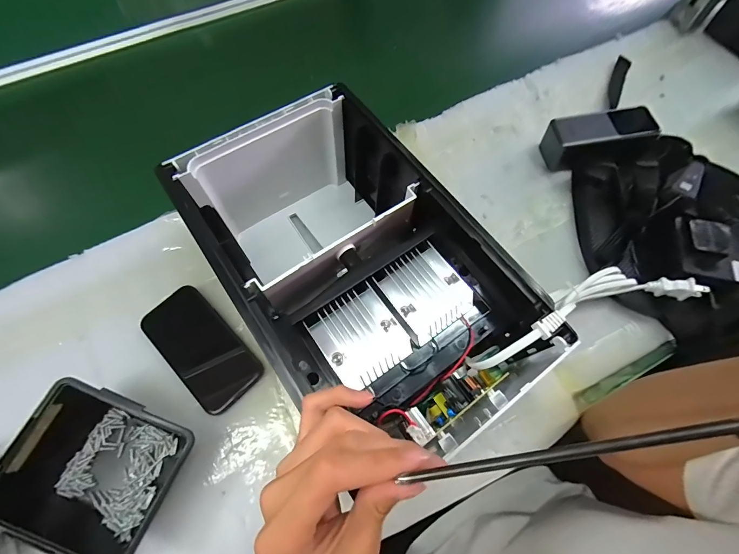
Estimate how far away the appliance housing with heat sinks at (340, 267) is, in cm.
35.3
